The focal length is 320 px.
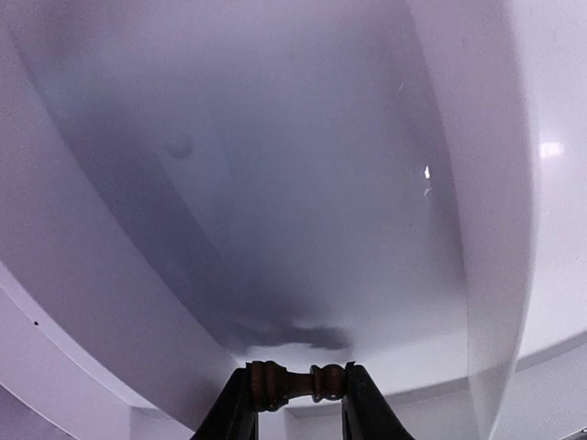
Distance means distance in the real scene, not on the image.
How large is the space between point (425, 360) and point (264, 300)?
6.2cm

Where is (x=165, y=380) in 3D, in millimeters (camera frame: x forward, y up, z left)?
(75, -43, 34)

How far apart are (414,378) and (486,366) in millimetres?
30

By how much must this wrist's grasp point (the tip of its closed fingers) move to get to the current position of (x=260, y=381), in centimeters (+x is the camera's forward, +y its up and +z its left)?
(-1.1, 0.5, 1.1)

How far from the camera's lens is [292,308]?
90 millimetres

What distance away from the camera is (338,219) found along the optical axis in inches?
2.83

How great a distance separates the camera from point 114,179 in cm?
7.0

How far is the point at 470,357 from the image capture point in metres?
0.10

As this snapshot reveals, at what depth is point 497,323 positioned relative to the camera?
0.288 feet

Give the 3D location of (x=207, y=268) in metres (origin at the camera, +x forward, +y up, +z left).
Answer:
(0.084, -0.013, 0.023)

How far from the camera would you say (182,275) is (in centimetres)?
8.6

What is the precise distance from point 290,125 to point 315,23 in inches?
0.80

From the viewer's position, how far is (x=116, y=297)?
0.228ft

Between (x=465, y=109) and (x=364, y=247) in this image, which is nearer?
(x=465, y=109)

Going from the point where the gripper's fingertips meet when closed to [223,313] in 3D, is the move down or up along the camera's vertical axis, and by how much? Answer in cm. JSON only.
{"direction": "up", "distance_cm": 2.2}

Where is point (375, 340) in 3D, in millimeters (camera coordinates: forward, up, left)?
(95, -38, -26)

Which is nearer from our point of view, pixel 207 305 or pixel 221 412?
pixel 221 412

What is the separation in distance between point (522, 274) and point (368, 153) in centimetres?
5.9

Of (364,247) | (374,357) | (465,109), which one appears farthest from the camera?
(374,357)

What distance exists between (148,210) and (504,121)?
0.08 meters

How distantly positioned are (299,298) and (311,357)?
0.03 m

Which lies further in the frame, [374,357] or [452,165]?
[374,357]

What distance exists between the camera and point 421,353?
99 millimetres

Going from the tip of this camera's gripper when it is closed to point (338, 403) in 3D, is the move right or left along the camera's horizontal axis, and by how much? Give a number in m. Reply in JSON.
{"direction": "right", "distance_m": 0.018}

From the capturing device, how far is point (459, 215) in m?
0.07

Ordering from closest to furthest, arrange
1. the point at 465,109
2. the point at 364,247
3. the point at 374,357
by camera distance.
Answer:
1. the point at 465,109
2. the point at 364,247
3. the point at 374,357

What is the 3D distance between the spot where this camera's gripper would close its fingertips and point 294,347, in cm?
1.1
